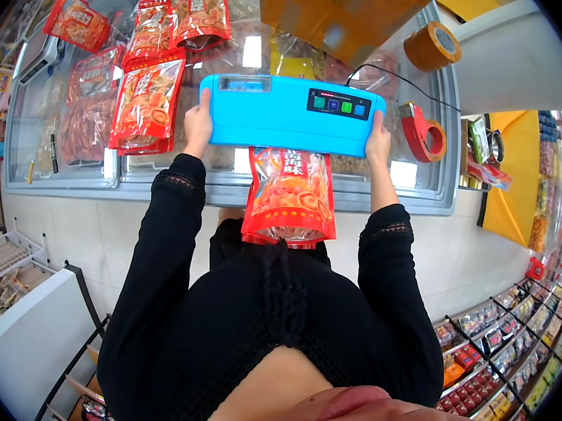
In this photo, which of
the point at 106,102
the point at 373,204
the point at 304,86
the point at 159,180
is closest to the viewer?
the point at 159,180

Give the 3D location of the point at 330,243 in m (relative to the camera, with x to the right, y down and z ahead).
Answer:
(0.496, 0.333, 2.124)

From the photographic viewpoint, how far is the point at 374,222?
376 millimetres

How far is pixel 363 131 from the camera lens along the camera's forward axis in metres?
0.403

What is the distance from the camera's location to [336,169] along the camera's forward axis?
0.651 m

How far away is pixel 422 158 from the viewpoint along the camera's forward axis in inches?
18.94

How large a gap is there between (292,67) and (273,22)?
0.222m

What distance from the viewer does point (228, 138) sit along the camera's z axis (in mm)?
408

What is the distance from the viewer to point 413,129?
17.43 inches

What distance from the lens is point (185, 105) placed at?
1.766 ft

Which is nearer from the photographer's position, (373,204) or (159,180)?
(159,180)

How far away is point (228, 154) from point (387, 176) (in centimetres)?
42.4

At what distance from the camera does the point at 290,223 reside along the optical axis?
1.096 ft

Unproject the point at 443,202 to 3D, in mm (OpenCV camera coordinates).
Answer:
(504, -21, 533)

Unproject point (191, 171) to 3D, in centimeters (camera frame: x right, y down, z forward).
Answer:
(-15.3, -6.6, 34.4)

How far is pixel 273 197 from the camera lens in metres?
0.356

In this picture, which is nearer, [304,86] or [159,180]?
[159,180]

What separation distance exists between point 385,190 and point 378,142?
3.88 inches

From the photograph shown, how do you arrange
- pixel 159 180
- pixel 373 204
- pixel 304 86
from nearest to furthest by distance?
pixel 159 180 → pixel 304 86 → pixel 373 204

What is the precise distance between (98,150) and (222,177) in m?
0.511

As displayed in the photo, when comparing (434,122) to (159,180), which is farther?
(434,122)

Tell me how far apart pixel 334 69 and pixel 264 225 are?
54.3 cm

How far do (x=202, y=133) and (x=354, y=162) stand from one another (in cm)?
45.9
